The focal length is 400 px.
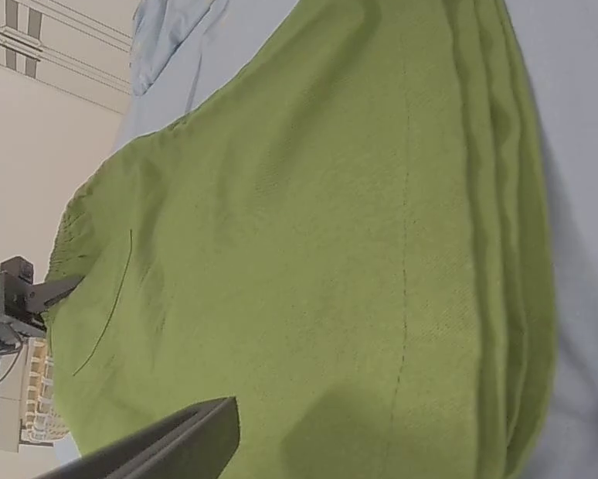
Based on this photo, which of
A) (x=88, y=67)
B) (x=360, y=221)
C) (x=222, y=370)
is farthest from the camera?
(x=88, y=67)

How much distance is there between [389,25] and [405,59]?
0.021 meters

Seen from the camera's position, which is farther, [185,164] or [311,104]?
[185,164]

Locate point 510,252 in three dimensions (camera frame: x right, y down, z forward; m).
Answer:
(0.047, 0.003, 0.082)

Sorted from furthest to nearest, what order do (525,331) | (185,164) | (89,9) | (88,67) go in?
(88,67) > (89,9) > (185,164) > (525,331)

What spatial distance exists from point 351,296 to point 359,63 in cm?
9.3

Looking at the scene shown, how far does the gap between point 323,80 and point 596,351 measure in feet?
0.459

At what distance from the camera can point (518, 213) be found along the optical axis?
8.5 centimetres

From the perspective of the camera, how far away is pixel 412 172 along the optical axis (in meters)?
0.110

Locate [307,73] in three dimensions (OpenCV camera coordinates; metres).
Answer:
(0.001, -0.071, 0.167)

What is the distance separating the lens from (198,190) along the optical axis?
0.227 m

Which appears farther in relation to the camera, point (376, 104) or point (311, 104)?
point (311, 104)

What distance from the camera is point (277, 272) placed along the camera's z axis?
0.472 feet

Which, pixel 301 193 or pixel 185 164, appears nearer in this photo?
pixel 301 193

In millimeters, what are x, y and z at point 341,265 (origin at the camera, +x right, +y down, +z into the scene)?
(12, 8, 119)

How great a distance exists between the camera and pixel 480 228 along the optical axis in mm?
88

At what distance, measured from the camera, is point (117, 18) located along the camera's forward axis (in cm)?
149.6

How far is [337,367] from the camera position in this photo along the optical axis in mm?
102

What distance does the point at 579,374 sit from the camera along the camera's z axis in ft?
0.227

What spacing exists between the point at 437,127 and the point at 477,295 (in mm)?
53

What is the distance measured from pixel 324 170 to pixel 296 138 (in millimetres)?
30

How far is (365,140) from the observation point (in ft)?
0.438

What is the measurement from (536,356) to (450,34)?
10.5 centimetres
